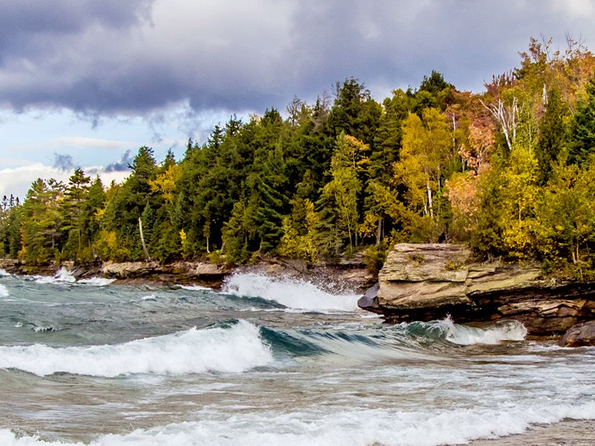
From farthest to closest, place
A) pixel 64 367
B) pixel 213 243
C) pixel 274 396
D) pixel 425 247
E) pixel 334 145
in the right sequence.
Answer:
pixel 213 243 → pixel 334 145 → pixel 425 247 → pixel 64 367 → pixel 274 396

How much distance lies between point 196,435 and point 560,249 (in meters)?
26.6

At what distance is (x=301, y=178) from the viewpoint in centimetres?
6612

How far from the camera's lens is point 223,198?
7591 centimetres

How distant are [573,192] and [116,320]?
24.4 m

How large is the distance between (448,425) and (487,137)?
43160 millimetres

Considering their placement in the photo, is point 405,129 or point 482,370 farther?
point 405,129

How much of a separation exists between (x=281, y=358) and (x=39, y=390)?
26.8 feet

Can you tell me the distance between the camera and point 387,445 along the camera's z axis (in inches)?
432

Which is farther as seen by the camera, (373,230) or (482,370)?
(373,230)

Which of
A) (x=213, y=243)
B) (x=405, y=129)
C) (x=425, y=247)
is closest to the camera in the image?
(x=425, y=247)

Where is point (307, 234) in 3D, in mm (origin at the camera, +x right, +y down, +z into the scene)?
(1165, 1086, 59173)

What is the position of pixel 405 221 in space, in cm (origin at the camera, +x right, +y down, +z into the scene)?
(813, -14, 4954)

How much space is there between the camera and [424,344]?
28351 mm

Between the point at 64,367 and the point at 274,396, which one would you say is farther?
the point at 64,367

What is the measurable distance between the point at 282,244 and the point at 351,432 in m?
50.4

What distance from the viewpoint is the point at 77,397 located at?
16.0 m

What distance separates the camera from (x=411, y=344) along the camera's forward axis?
2811 cm

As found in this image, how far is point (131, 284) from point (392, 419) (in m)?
72.8

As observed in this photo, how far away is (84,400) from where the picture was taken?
15.6m

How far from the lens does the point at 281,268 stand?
61.0 metres

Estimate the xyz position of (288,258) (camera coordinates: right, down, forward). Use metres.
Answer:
(-0.49, 3.27, 61.19)

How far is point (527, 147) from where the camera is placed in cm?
3812
